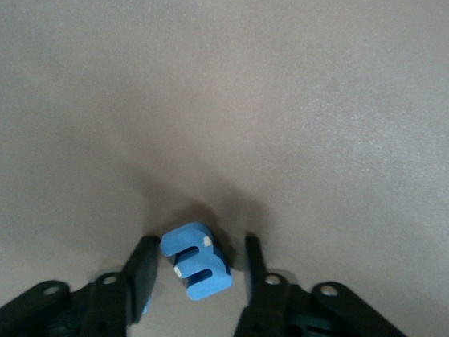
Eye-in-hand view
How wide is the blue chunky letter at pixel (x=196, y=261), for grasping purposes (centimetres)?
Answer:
2.4
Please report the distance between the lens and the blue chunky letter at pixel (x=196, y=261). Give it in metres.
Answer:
0.142
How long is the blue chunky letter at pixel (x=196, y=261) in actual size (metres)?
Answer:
0.036
